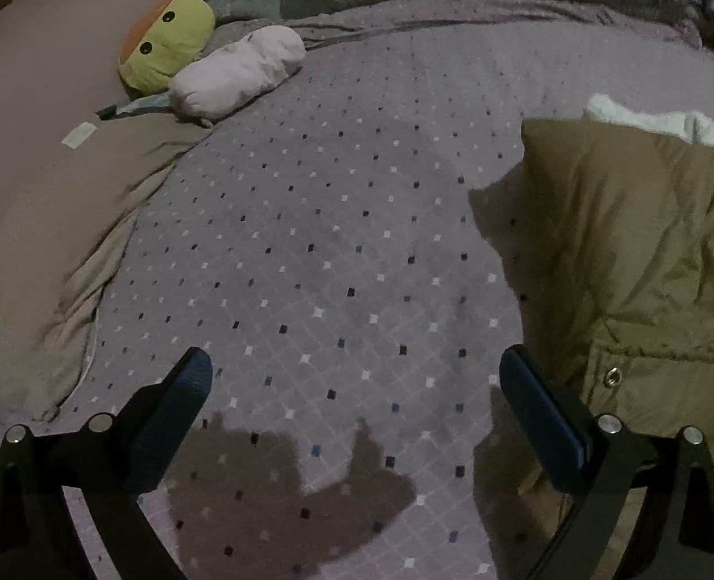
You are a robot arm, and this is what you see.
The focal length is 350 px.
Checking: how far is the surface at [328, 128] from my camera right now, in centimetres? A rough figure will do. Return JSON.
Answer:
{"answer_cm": 47}
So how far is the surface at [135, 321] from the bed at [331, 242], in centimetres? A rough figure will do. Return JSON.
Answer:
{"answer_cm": 24}
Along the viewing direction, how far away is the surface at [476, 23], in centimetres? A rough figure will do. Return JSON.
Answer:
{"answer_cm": 62}
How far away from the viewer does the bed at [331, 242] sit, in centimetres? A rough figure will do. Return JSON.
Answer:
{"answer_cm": 35}
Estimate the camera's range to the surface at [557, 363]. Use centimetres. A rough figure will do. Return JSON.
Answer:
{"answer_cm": 20}
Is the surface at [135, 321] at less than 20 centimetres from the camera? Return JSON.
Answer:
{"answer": false}
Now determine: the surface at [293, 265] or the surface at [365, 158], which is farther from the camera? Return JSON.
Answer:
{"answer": "surface at [365, 158]"}
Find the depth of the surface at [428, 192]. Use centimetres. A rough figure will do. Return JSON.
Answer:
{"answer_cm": 36}
